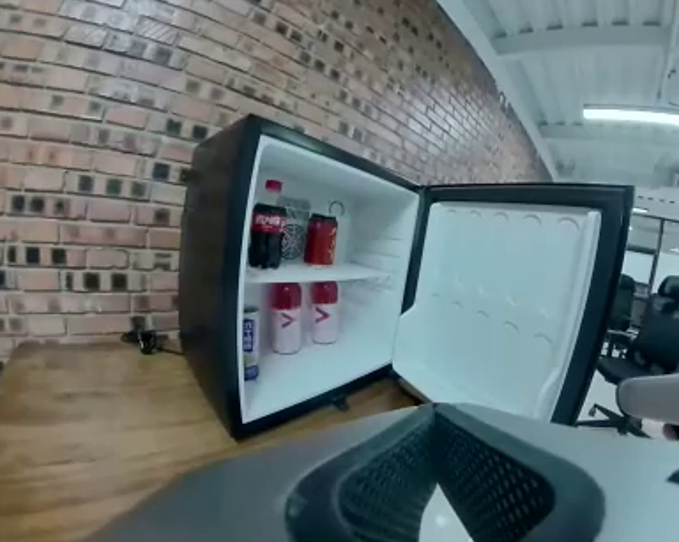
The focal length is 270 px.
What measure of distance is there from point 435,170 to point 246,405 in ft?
4.739

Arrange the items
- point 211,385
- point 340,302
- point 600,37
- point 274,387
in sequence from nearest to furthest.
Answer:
point 211,385 → point 274,387 → point 340,302 → point 600,37

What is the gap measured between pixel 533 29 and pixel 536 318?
2.475m

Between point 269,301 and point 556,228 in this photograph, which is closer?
point 556,228

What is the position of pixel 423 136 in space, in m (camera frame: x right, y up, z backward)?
(0.413, 0.723, -1.282)

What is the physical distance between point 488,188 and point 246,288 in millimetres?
514

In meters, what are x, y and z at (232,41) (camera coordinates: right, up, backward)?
(-0.383, 0.687, -0.693)

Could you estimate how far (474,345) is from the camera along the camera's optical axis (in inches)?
18.10

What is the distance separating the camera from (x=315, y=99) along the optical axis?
2.991 feet

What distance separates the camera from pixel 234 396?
399 mm

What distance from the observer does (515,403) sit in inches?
14.15

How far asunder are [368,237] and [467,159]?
4.467 feet

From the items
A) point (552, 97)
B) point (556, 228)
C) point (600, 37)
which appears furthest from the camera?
point (552, 97)

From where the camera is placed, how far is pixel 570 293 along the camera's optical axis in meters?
0.278

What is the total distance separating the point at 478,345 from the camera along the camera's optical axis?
1.482ft

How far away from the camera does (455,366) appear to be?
0.502 metres

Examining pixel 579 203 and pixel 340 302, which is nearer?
pixel 579 203

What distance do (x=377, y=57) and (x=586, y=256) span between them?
47.34 inches

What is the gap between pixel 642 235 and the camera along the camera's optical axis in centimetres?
275.5

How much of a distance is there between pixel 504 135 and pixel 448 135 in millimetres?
977

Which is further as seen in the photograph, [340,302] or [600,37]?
[600,37]

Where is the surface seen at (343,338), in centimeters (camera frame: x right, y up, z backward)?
(0.8, -18.4, -74.1)

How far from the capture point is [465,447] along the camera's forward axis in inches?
3.02
